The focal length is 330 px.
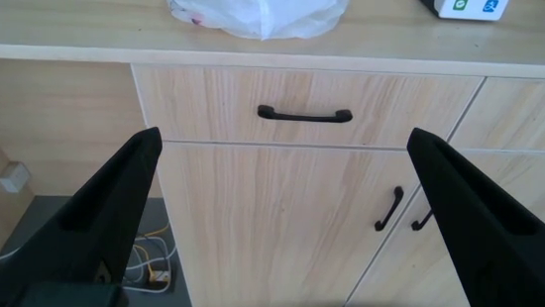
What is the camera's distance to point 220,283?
33.33 inches

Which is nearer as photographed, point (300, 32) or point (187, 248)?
point (300, 32)

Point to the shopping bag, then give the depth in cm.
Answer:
(273, 6), 35.4 cm

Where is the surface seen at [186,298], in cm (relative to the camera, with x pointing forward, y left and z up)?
(111.0, 28.8, -49.0)

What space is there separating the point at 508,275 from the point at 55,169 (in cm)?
143.4

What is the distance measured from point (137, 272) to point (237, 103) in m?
0.954

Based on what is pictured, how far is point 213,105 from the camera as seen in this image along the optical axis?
0.449 metres

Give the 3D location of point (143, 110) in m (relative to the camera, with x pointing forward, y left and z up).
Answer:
(0.450, 0.178, 0.059)

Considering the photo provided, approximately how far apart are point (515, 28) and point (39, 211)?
1561 mm

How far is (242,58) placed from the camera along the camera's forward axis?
0.398 meters

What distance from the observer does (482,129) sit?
0.494 meters

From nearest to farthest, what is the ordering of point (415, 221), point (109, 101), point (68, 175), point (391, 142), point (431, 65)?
point (431, 65)
point (391, 142)
point (415, 221)
point (109, 101)
point (68, 175)

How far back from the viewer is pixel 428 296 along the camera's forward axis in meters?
0.924

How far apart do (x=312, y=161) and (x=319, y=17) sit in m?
0.219

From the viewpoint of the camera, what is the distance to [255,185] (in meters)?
0.570

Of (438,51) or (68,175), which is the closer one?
(438,51)

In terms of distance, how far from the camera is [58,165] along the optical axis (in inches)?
47.26

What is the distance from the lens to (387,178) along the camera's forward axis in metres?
0.565
